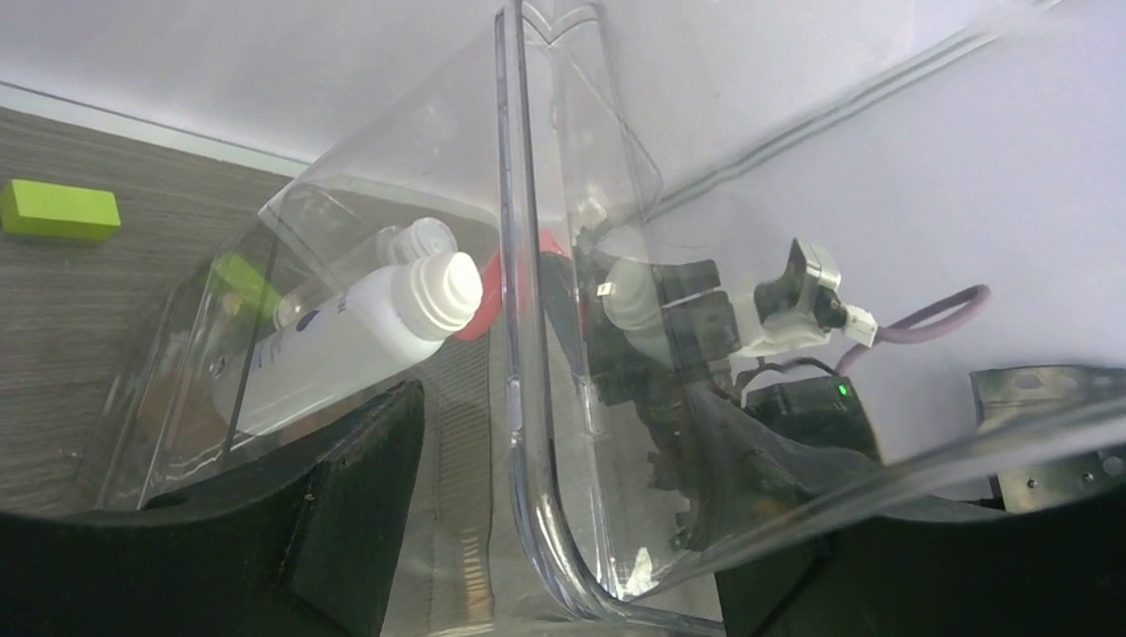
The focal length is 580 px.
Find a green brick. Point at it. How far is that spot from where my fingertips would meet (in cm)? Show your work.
Where the fingertips would meet: pixel (553, 391), depth ≈ 14.9 cm
Green brick: pixel (44, 209), depth ≈ 33.3 cm
Forward = object depth - fingertip depth = 33.3 - 14.9 = 18.4 cm
Right of the fingertips ≈ -30.2 cm
Down from the fingertips ≈ -8.4 cm
Total distance = √(forward² + right² + down²) = √(18.4² + (-30.2)² + (-8.4)²) = 36.3 cm
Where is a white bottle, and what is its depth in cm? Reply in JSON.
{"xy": [381, 325], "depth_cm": 23.7}
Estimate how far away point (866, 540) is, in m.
0.06
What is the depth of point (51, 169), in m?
0.37
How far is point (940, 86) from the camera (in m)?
0.84
